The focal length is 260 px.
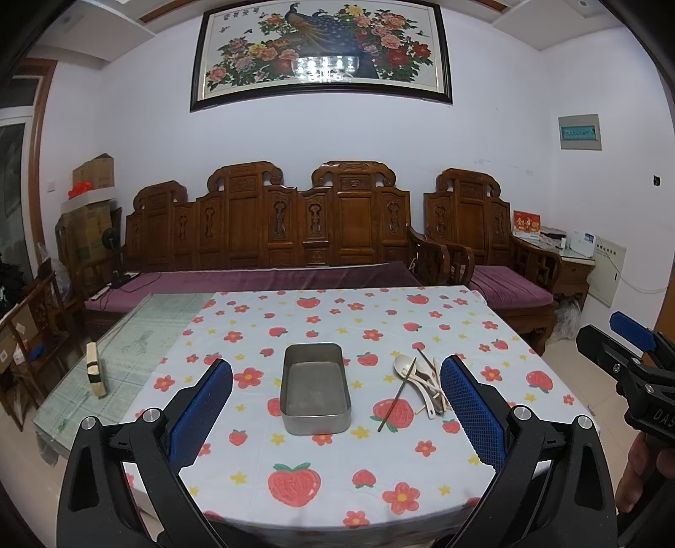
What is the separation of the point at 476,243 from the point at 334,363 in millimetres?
1471

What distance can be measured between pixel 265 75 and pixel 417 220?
1.442m

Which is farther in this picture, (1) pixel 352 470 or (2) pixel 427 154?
(2) pixel 427 154

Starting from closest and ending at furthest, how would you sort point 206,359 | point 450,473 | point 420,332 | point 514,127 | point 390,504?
1. point 390,504
2. point 450,473
3. point 206,359
4. point 420,332
5. point 514,127

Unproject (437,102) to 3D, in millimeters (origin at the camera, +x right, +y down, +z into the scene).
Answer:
(679, -1251, 1333)

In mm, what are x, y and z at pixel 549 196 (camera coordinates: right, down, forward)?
(1760, -750, 1512)

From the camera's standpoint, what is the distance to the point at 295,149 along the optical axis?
1.462m

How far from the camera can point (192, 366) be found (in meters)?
0.549

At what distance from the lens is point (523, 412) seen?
0.203ft

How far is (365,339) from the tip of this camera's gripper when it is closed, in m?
0.560

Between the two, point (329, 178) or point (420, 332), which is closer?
point (420, 332)

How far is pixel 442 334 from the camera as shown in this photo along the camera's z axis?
0.681 meters

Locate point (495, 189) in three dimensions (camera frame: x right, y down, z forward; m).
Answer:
(1.129, -0.694, 1.506)

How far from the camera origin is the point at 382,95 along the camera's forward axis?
4.366 ft

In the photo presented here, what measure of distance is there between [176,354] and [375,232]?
1296mm

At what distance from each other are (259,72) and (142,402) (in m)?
1.870

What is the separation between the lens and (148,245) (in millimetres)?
1529

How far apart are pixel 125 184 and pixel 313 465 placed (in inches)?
89.95

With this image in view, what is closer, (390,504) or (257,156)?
(390,504)

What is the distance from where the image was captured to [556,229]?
152.1 centimetres

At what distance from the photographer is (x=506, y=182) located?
1.506 meters

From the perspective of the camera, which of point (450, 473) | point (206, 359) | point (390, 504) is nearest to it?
point (390, 504)

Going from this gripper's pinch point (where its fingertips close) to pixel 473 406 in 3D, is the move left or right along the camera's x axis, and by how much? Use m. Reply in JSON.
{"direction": "right", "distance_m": 0.050}

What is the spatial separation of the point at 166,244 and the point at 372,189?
1.470 m

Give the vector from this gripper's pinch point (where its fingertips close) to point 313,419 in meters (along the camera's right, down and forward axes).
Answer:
(-0.038, 0.178, 0.247)

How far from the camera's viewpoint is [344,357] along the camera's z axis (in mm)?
607

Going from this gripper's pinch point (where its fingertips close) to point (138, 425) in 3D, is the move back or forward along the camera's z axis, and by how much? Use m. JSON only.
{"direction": "back", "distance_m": 0.075}
